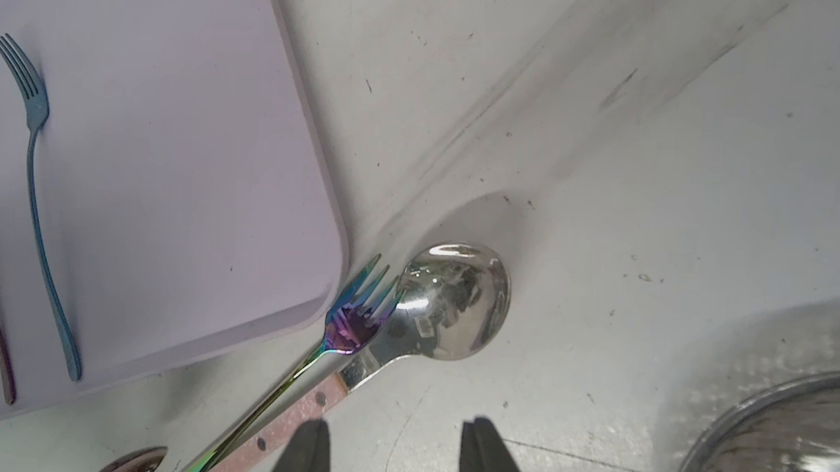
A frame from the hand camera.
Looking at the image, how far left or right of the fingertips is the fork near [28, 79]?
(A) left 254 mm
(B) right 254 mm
A
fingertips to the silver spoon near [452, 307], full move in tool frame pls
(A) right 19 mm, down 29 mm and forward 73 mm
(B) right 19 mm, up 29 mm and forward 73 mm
A
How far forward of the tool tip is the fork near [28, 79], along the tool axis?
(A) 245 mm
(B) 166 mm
A
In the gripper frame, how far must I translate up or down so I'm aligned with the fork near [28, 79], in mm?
up 4 mm
